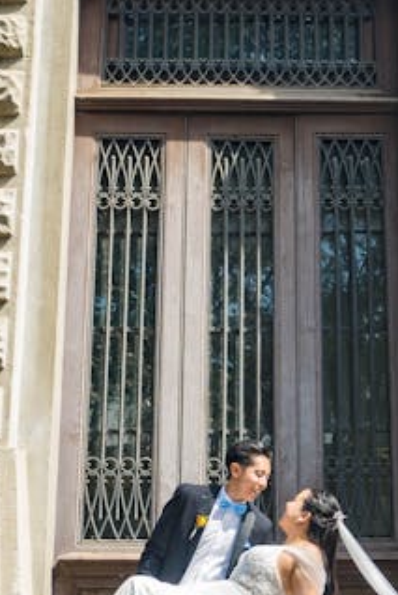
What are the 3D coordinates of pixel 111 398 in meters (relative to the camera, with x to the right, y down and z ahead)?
(-0.61, 0.71, 7.26)

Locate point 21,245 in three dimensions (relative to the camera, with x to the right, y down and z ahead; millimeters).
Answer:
(-1155, -341, 6812)

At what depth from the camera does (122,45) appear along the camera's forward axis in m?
8.02

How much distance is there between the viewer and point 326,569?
15.2ft

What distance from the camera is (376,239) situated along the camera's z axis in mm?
7542

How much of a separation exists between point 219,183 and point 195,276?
775mm

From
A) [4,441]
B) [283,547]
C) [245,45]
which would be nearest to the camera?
[283,547]

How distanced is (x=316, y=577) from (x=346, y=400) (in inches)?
111

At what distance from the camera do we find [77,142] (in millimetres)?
7747

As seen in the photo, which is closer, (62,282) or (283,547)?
(283,547)

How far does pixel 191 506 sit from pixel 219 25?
13.9 feet

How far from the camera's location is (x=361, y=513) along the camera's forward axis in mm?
6974

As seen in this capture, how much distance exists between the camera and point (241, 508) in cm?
518

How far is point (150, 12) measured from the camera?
8085 mm

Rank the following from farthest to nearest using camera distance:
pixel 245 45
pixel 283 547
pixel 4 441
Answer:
pixel 245 45, pixel 4 441, pixel 283 547

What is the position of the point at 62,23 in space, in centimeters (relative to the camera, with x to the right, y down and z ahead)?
(-97, -197, 748)

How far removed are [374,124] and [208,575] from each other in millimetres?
4025

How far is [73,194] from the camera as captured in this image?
7.65m

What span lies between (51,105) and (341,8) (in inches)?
96.9

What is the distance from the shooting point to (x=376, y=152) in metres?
7.72

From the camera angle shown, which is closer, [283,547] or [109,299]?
[283,547]

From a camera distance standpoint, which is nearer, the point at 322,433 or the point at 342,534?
the point at 342,534

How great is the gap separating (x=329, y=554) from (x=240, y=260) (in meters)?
3.23
